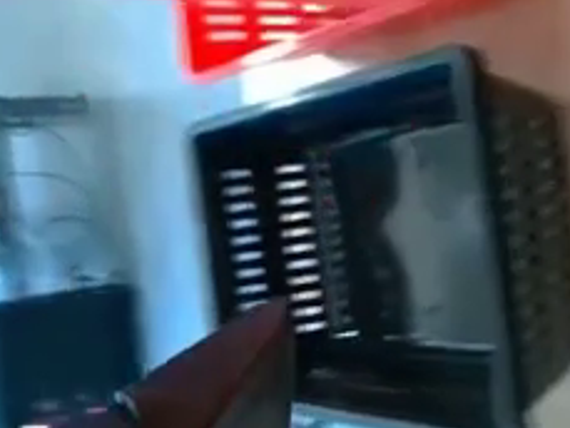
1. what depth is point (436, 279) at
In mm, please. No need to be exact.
It's roughly 300 mm from the lens.
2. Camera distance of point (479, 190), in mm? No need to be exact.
It's 212 mm away.
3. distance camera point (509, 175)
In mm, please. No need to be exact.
Roughly 220 mm.
